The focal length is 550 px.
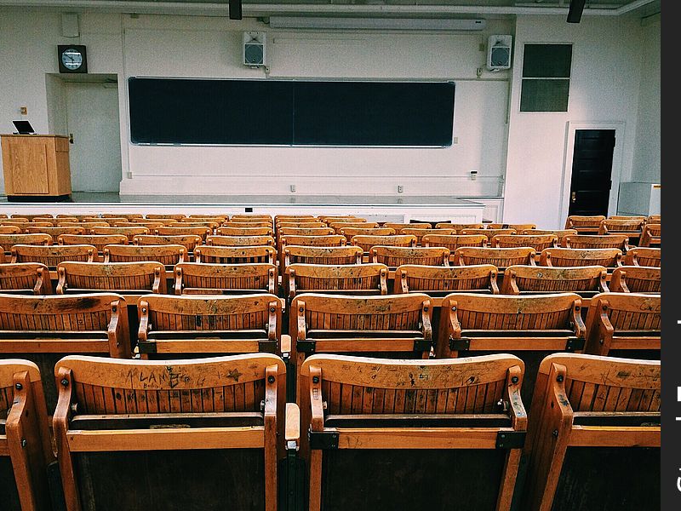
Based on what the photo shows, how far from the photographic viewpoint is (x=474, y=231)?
17.4 ft

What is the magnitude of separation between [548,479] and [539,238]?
346cm

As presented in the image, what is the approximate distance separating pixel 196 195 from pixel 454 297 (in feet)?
30.1

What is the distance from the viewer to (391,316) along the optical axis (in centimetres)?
231

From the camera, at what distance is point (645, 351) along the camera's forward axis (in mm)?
2457

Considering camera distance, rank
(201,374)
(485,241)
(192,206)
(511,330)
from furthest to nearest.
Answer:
1. (192,206)
2. (485,241)
3. (511,330)
4. (201,374)

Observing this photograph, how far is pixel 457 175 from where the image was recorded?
438 inches

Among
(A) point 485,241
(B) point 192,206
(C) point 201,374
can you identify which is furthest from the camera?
(B) point 192,206

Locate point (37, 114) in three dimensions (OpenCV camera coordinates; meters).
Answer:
(-5.66, -2.63, 10.24)

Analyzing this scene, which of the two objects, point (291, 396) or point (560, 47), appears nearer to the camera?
point (291, 396)

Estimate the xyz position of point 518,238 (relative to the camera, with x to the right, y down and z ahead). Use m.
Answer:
(1.50, -0.15, 4.65)

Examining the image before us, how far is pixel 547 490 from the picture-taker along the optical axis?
56.9 inches

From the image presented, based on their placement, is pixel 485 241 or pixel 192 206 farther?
pixel 192 206

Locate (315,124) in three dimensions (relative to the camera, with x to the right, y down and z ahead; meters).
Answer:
(-0.49, -2.57, 10.85)

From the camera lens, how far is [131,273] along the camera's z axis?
2864mm

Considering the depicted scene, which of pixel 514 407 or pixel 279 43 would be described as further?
pixel 279 43

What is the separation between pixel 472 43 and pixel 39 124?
8358mm

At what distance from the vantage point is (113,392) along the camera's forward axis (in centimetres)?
138

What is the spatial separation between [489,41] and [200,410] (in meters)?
10.6

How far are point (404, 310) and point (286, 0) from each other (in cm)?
914

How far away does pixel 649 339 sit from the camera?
2.37 meters

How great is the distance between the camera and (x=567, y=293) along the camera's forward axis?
232cm

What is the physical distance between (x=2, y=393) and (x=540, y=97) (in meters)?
11.0
